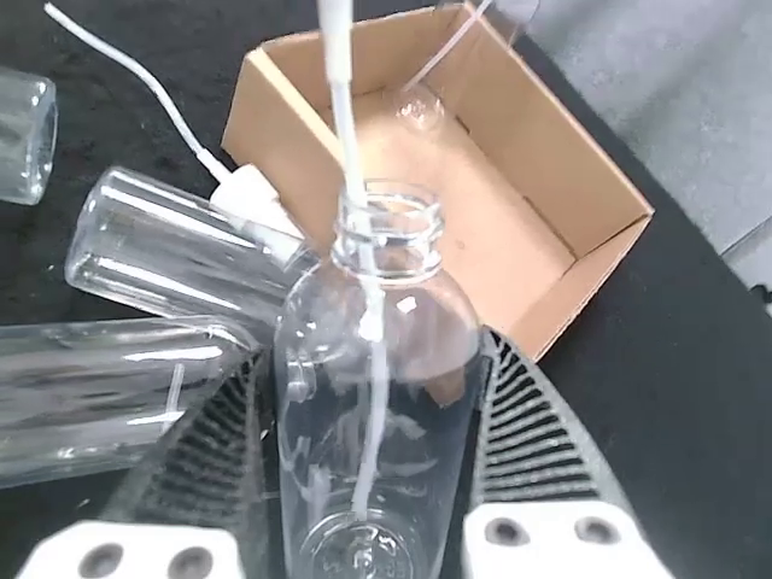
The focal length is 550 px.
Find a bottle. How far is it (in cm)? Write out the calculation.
Position in the image: (333, 398)
Edges: (276, 379), (481, 379)
Apparent size = 481 - 276 = 205 px
True size ≈ 4.5 cm
Depth = focal length × true size / apparent size = 550 × 4.5 / 205 = 12.1 cm
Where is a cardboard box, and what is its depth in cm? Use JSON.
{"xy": [543, 214], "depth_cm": 32.7}
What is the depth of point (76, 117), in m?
0.22
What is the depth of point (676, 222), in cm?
40.6
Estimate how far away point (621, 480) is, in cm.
25.9
